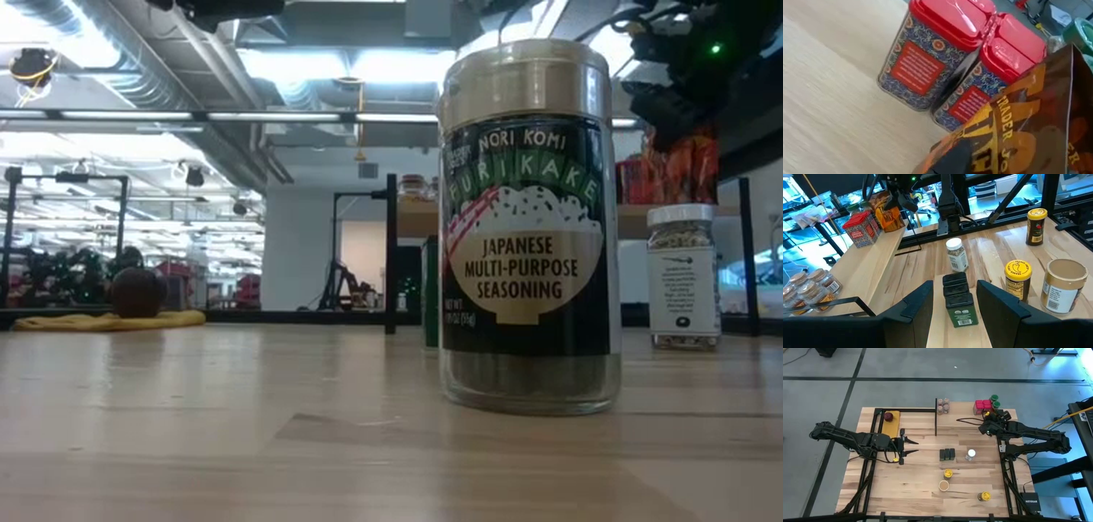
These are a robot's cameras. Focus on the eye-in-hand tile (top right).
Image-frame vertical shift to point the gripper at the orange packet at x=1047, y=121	up
